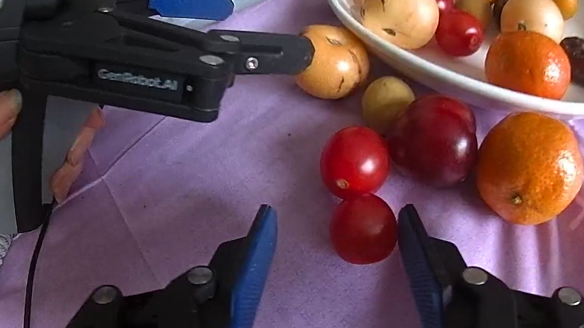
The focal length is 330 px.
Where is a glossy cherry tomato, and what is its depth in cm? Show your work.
Pixel: (363, 228)
Endpoints: (356, 196), (369, 264)
Size in the image = sqrt((369 - 356)^2 + (264 - 196)^2) = 69 px
Physical size: about 2.6 cm
Distance = focal length * physical size / size in the image = 330 * 2.6 / 69 = 12.4 cm
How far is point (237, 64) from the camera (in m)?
0.118
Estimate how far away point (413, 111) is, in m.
0.137
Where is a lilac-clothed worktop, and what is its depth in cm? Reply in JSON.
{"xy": [179, 208], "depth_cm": 14.7}
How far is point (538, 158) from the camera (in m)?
0.105
